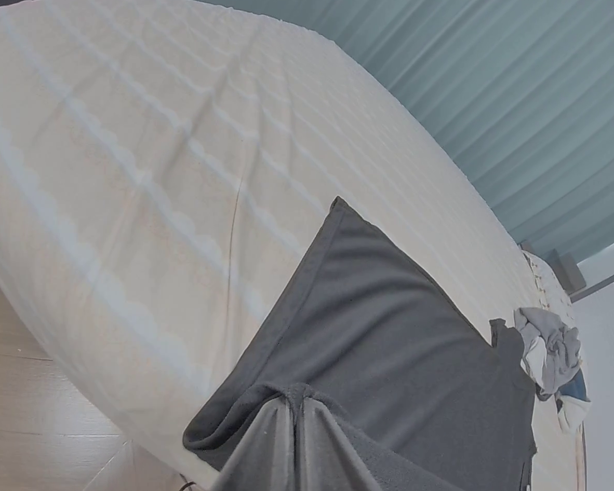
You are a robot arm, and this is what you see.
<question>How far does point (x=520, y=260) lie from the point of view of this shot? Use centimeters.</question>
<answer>109.6 centimetres</answer>
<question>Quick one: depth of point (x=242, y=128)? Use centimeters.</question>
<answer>31.1 centimetres</answer>
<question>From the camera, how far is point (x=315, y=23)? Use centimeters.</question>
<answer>138.3 centimetres</answer>
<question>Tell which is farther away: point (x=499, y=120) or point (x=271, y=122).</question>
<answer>Point (x=499, y=120)</answer>
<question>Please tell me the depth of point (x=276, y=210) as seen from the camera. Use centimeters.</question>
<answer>27.3 centimetres</answer>
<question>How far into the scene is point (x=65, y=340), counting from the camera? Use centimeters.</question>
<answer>13.7 centimetres</answer>
